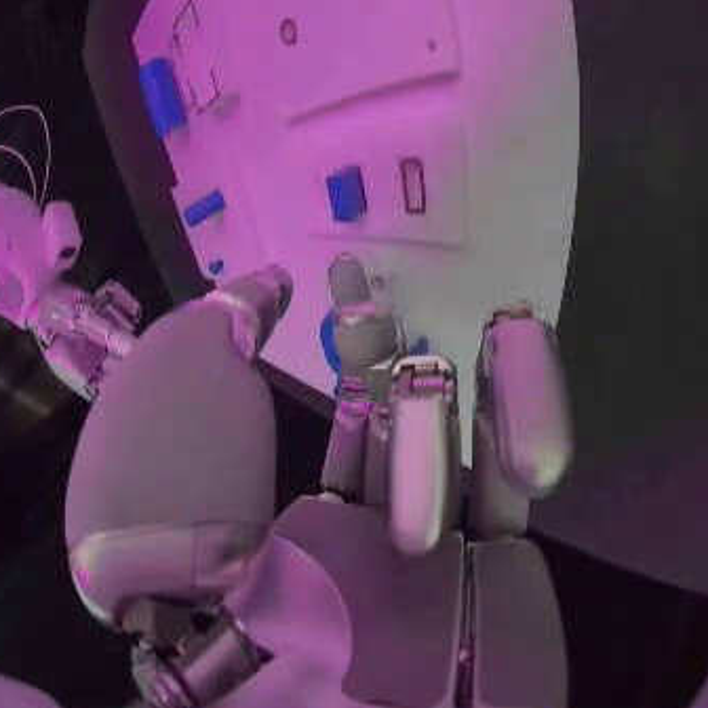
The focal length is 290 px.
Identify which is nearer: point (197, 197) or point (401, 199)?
point (401, 199)

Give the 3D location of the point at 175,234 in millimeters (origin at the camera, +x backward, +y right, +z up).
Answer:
(-354, -261, 141)

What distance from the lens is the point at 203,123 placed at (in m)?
0.200

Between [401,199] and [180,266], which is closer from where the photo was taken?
[401,199]

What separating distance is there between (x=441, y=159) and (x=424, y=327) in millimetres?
91

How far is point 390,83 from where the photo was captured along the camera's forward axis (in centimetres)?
11.2

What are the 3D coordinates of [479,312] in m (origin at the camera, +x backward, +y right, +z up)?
(-0.162, 0.075, 0.019)

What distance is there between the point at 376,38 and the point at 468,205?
0.261ft

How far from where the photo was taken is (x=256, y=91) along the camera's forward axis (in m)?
0.155

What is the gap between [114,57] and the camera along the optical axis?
0.709ft

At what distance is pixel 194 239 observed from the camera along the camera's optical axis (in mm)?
308

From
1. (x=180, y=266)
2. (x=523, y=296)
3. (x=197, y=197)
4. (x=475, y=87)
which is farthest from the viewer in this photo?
(x=180, y=266)

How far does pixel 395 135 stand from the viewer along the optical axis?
130 millimetres

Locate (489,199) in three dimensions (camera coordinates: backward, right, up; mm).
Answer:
(-124, 68, 59)

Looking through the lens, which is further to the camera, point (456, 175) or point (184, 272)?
point (184, 272)

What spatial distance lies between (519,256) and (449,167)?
0.050 meters

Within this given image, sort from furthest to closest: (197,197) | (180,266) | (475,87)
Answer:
(180,266) → (197,197) → (475,87)

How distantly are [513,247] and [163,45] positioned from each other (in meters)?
0.325

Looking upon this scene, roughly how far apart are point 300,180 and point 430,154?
9.3 cm

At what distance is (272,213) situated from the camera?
0.211 meters

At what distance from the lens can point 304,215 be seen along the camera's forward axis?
0.194 m

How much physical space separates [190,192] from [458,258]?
0.287 m

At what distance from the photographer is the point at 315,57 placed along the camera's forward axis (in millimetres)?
122
